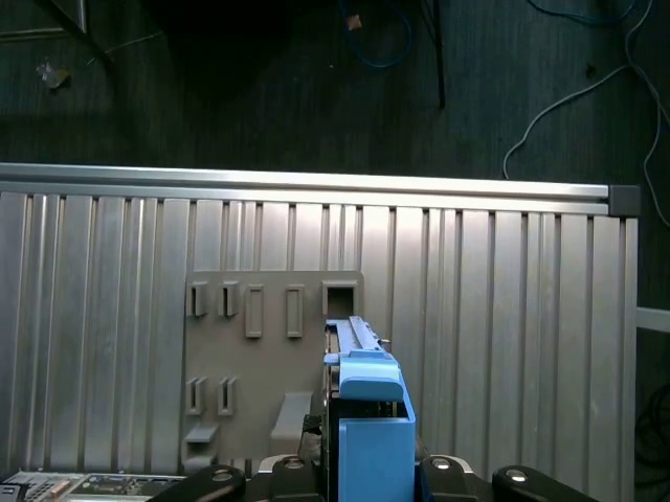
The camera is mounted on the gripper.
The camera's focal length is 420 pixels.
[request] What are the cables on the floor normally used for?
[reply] They normally carry power or data between devices.
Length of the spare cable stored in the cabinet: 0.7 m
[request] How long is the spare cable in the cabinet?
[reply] 0.7 m
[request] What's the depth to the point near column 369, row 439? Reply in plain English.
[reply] I'd say 0.106 m.
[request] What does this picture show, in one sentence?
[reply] A gripper holds a blue and black part above a grey fixture on a ribbed metal table.
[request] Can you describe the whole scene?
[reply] A ribbed silver work surface fills the lower part of the view, with a grey molded plate on it and a blue and black part held by a dark gripper in front. Part of a circuit board shows at the bottom left. Beyond the table's edge is a dark floor with loose cables and a few scraps of litter.
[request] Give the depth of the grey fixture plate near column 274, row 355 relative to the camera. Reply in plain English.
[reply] The depth is 0.481 m.
